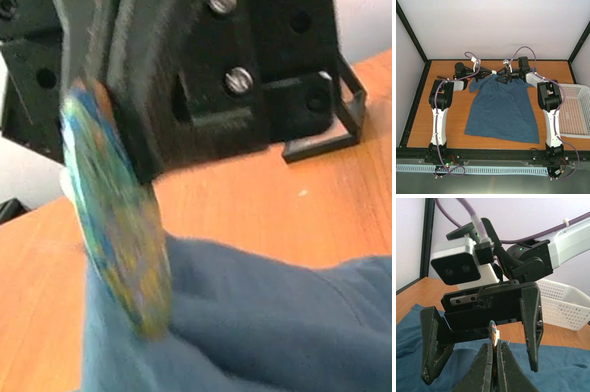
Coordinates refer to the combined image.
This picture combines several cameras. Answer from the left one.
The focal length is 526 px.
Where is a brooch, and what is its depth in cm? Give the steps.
Pixel: (118, 230)
Edge pixels: (76, 87), (157, 337)
Apparent size = sqrt((157 - 76)**2 + (337 - 87)**2) = 263 px
Real size ~ 4.1 cm
Depth = focal length * real size / apparent size = 526 * 4.1 / 263 = 8.2 cm
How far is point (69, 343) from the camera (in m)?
0.399
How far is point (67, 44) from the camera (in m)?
0.103
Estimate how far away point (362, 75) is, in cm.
54.5
